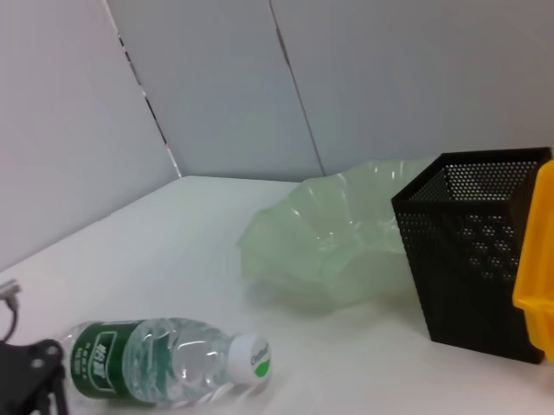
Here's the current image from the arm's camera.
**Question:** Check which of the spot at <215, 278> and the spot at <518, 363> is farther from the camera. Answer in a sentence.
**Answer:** The spot at <215, 278> is more distant.

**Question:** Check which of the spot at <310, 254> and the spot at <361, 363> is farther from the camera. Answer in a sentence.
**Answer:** The spot at <310, 254> is more distant.

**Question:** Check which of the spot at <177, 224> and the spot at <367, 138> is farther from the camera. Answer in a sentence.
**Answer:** The spot at <177, 224> is more distant.

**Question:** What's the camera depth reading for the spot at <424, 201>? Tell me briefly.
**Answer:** Depth: 307 millimetres.

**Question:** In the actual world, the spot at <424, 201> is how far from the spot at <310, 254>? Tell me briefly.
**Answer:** Looks like 233 millimetres.

